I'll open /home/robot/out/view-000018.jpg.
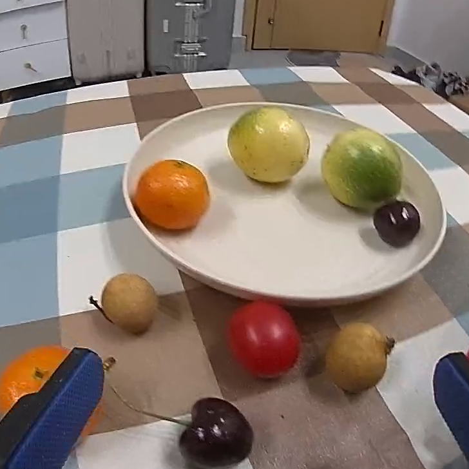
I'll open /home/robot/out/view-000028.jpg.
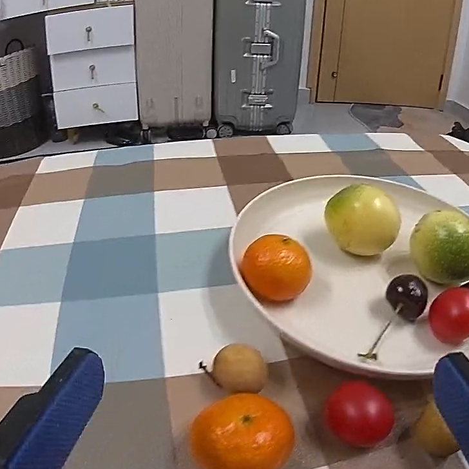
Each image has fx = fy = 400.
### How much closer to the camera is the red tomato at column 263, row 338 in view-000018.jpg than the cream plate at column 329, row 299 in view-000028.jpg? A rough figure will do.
10 cm

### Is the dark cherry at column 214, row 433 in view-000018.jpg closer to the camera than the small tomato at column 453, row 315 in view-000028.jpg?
Yes

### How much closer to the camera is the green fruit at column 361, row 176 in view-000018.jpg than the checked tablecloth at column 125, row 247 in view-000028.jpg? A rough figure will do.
5 cm

